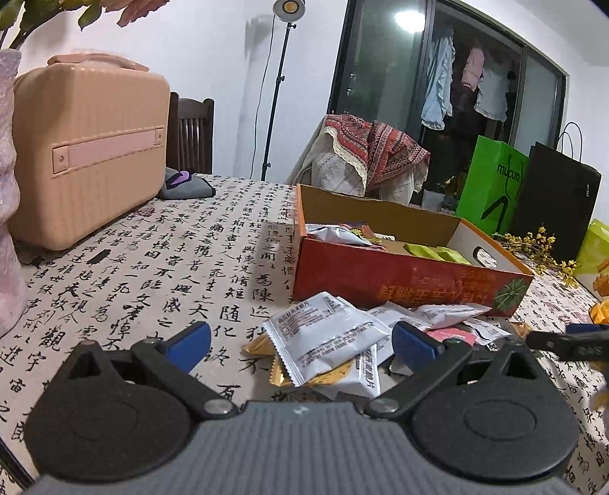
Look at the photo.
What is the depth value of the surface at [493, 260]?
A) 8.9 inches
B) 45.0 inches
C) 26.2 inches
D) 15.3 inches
D)
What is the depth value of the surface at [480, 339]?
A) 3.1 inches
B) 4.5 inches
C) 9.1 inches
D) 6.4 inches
C)
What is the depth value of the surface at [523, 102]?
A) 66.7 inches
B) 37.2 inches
A)
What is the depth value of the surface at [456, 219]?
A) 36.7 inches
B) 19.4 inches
B)
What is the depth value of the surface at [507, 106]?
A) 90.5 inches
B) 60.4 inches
A)
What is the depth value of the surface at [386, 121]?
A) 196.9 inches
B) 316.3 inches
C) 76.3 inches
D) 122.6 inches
C)
